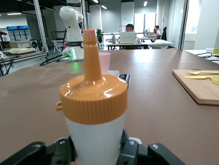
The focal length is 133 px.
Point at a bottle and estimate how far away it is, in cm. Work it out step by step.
Pixel: (94, 120)
Edges: (59, 93), (127, 103)
Span in the image = sqrt((127 - 59)^2 + (103 - 93)^2) = 69 px
True span: about 5.0 cm
Distance from the camera = focal length * true span / span in the image = 133 * 5.0 / 69 = 9.6 cm
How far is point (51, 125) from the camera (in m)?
0.307
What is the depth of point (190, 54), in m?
1.193
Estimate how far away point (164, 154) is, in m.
0.099
